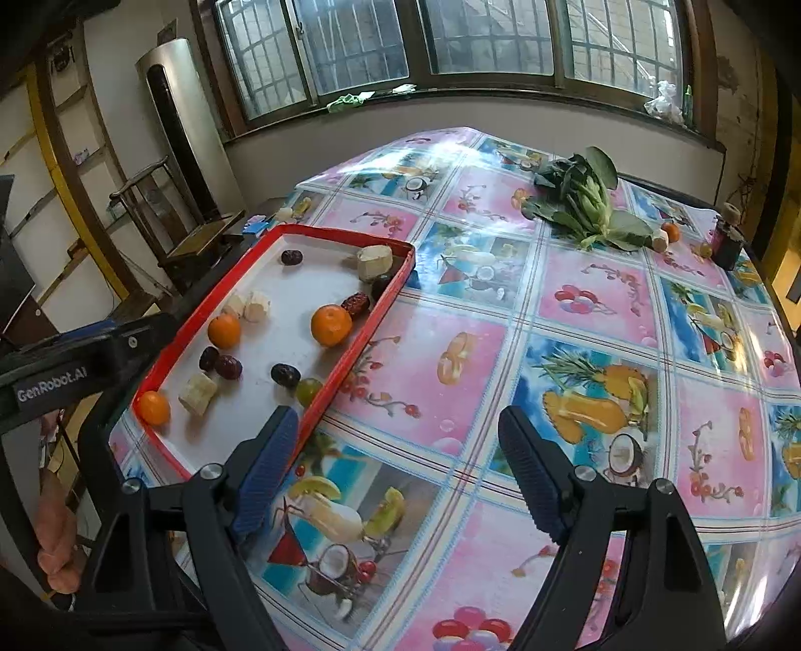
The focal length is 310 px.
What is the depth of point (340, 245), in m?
0.339
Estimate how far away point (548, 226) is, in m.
0.341
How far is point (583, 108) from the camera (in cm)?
74.9
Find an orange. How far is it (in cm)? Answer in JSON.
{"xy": [332, 322], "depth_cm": 24.1}
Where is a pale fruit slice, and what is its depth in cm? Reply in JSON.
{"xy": [198, 392], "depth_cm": 21.9}
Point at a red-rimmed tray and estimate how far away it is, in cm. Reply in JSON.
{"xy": [324, 279], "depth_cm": 31.9}
